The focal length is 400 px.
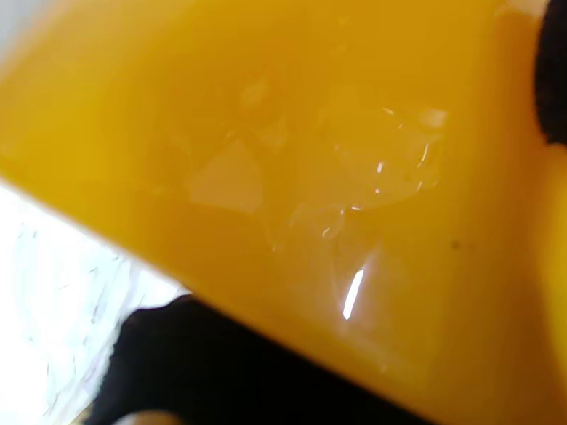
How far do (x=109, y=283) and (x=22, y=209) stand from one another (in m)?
0.158

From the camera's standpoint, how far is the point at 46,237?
0.791ft

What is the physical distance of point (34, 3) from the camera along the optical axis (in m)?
0.137

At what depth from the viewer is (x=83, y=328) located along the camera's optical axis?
40.0 cm

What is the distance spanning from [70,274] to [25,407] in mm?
281

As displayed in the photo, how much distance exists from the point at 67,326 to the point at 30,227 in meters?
0.180

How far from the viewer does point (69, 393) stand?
0.564 m

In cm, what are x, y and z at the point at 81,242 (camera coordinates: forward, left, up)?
(27.0, 12.2, -1.9)

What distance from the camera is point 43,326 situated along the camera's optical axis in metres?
0.336

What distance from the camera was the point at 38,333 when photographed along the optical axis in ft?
1.115

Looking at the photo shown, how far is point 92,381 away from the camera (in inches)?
23.40

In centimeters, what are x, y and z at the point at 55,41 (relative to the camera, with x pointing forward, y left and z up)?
(12.2, 6.0, 4.6)

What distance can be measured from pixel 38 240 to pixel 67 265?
4.9cm

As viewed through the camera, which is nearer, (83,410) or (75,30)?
(75,30)

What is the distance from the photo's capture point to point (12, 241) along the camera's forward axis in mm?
225

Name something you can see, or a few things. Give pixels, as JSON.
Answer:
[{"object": "orange box", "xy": [296, 187]}]
